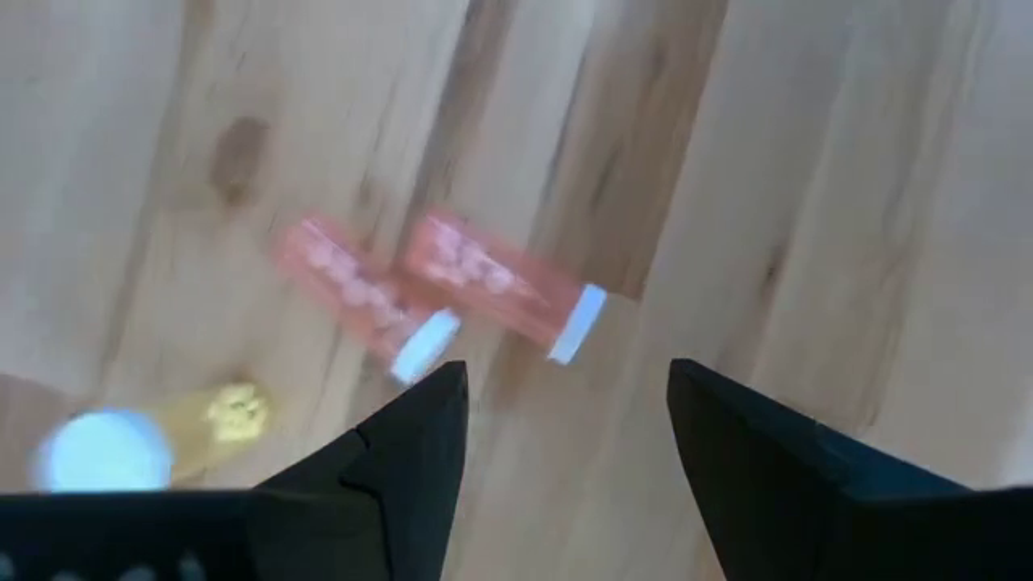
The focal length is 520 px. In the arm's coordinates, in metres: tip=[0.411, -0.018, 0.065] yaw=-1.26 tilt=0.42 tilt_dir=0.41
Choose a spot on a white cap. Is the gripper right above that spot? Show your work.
White cap: pixel (431, 338)
Spot straight below the gripper: (566, 358)
Offset right in the image ≈ -0.042 m
Offset up in the image ≈ 0.007 m
Image right, in the arm's axes = (cos(yaw), sin(yaw)) = (cos(-1.26), sin(-1.26)) = (0.306, -0.952)
Image up, in the arm's axes = (-sin(yaw), cos(yaw)) = (0.952, 0.306)
Move = offset right · image right + offset up · image up = -0.042 · (0.306, -0.952) + 0.007 · (0.952, 0.306) = (-0.006, 0.042) m
Target = tip + move = (0.411, -0.018) + (-0.006, 0.042) = (0.405, 0.024) m
Length of the move = √((-0.006)² + 0.042²) = 0.042 m
Lined up (within 0.02 m)? 0.042 ≥ 0.02, so no
